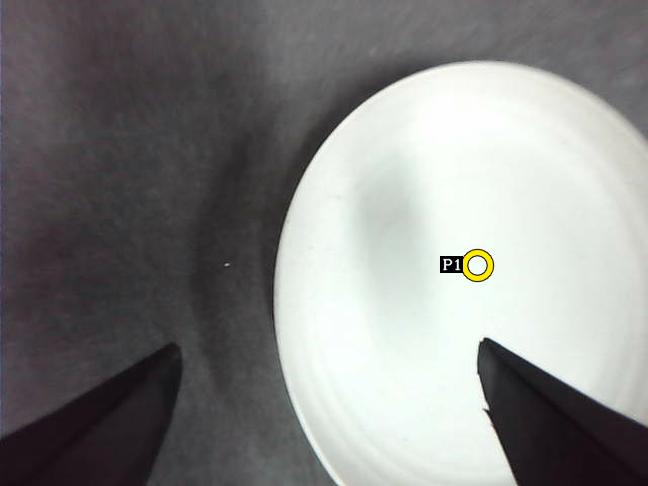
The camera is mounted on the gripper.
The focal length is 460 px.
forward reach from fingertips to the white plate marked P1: 9.5cm
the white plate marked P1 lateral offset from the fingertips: right by 6.8cm
